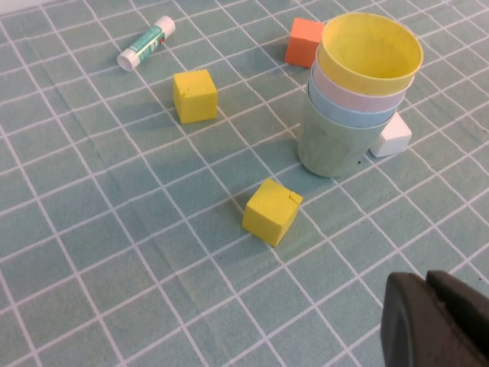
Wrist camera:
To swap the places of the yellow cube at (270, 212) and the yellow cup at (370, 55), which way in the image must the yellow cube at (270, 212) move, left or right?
right
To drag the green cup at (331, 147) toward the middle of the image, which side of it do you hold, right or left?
left
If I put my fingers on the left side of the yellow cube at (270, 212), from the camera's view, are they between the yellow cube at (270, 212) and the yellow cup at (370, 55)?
no
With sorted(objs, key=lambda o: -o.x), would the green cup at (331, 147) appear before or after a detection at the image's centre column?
before
